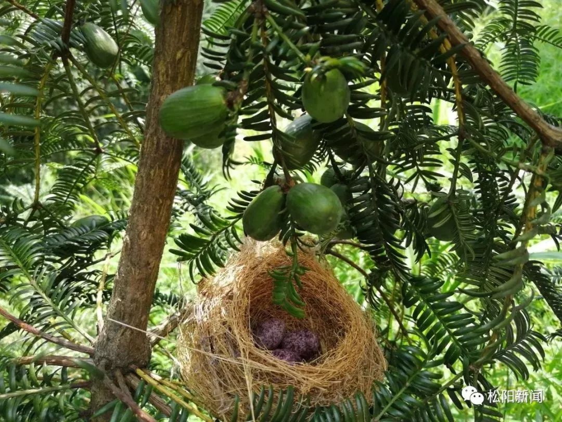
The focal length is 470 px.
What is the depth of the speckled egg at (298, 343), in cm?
26.1
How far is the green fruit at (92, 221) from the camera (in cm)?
24.9
